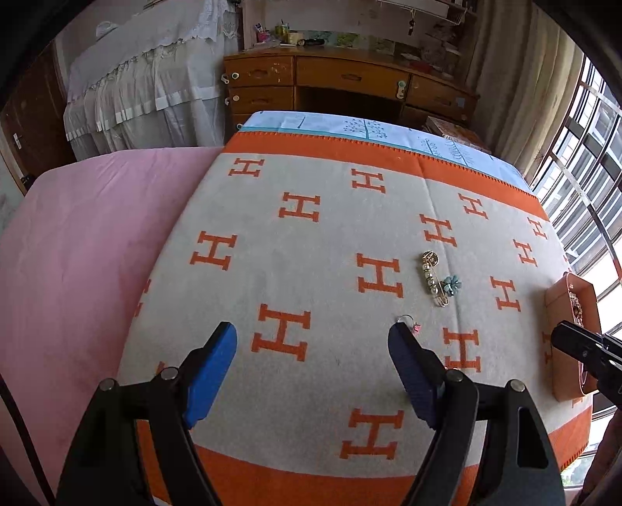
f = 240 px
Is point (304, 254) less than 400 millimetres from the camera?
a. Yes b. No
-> a.
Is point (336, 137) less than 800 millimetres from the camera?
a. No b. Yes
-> b.
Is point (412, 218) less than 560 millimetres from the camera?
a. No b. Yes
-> b.
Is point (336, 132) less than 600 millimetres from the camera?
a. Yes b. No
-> a.
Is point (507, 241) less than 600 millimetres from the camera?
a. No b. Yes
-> b.
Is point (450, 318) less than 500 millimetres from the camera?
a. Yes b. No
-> a.
